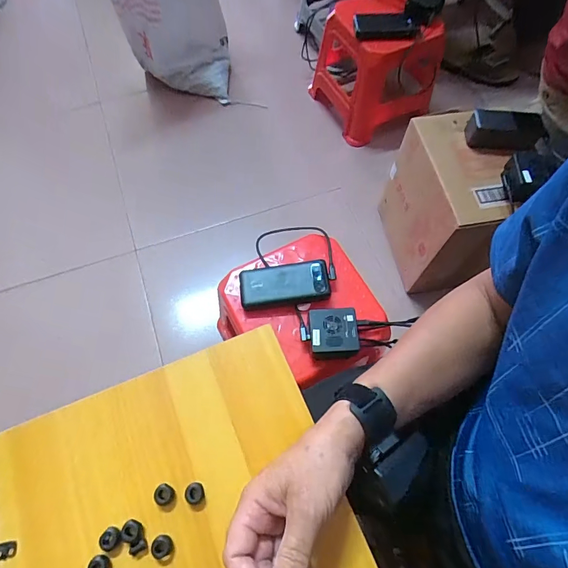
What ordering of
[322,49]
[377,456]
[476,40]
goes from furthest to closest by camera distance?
[476,40] > [322,49] > [377,456]

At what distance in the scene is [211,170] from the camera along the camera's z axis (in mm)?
1276

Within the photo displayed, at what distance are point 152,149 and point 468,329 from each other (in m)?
1.094

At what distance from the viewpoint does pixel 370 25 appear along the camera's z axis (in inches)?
32.05

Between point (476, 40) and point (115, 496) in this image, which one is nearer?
point (115, 496)

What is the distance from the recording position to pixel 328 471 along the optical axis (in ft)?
0.976

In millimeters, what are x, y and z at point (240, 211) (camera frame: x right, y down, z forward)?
(-164, -275, 1459)

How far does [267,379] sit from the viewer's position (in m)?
0.410

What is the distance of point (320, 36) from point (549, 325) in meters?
1.213

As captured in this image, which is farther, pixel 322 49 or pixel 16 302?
pixel 322 49

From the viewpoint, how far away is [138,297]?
1.041 m

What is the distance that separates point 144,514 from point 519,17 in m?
1.534

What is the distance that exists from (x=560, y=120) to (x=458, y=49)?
0.579 metres

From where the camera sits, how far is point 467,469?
35.1cm

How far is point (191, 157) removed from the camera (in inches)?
48.17

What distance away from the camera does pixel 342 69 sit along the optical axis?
1146 millimetres

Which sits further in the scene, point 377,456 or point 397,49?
point 397,49

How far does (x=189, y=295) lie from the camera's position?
109.5cm

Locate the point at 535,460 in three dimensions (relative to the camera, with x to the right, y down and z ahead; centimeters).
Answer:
(18.0, 12.7, 27.8)

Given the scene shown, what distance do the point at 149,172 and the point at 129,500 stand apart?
3.648ft

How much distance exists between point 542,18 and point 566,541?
1.458m

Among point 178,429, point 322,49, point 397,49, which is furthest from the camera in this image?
point 322,49

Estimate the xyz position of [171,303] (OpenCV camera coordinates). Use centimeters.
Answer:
(-31.7, 5.5, 108.5)
